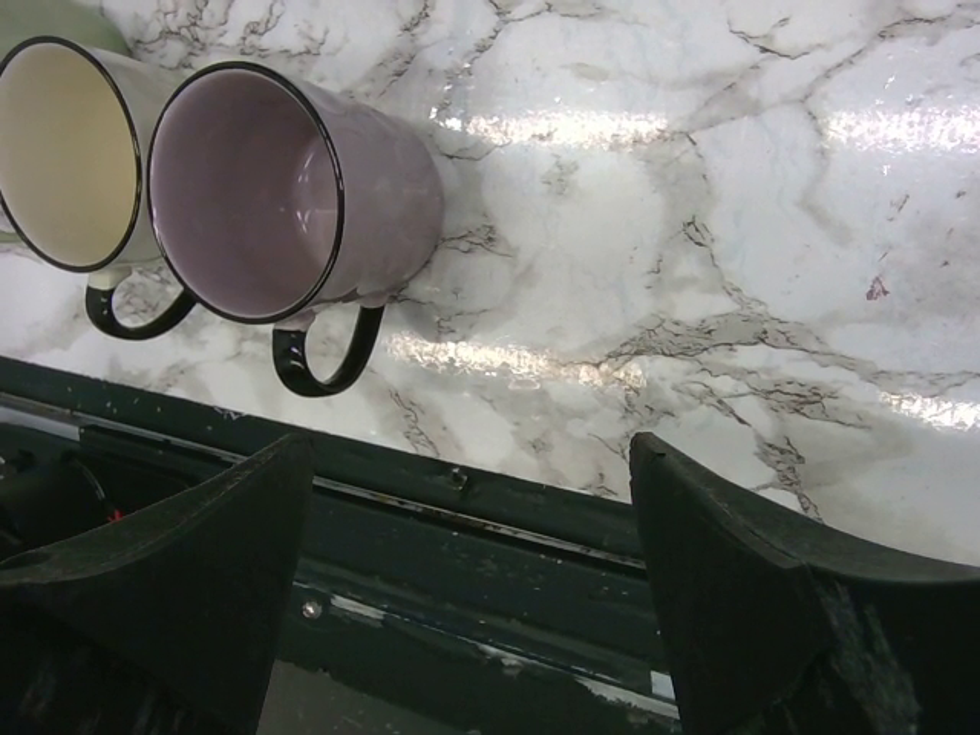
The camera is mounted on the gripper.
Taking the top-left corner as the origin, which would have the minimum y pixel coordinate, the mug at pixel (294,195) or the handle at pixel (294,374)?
the mug
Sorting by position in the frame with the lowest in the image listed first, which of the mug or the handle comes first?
the handle
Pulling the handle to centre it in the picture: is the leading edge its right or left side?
right
